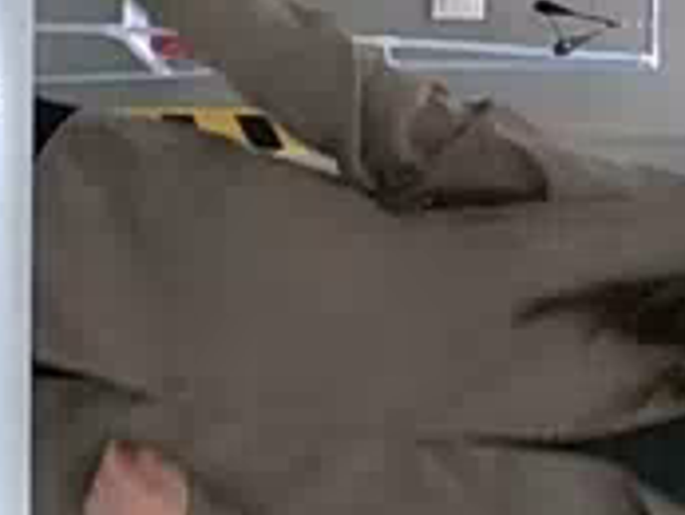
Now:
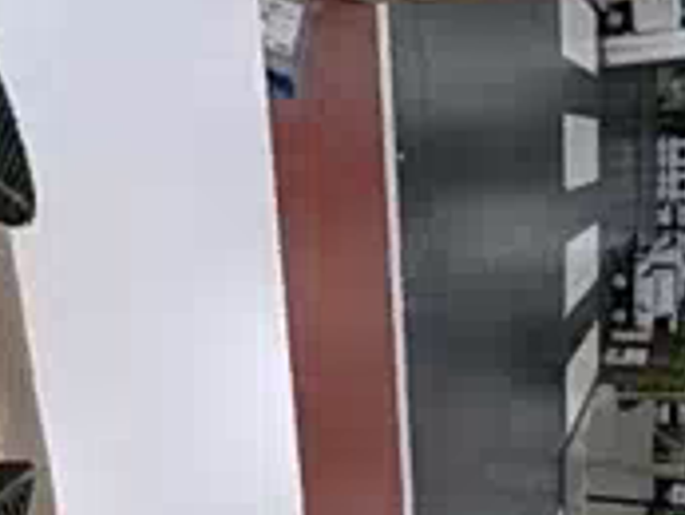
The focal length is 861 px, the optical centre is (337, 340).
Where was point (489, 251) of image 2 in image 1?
hidden
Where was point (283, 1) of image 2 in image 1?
hidden
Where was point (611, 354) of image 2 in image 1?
out of view
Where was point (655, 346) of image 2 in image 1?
out of view
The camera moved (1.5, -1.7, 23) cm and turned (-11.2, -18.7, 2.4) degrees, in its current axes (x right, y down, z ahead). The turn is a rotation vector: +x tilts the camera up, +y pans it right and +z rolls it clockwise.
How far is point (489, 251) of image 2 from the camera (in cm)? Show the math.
In image 1: hidden, so can't triangulate
Depth ≈ 431.3 cm
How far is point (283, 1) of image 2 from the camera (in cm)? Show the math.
In image 1: hidden, so can't triangulate
Depth ≈ 186.0 cm
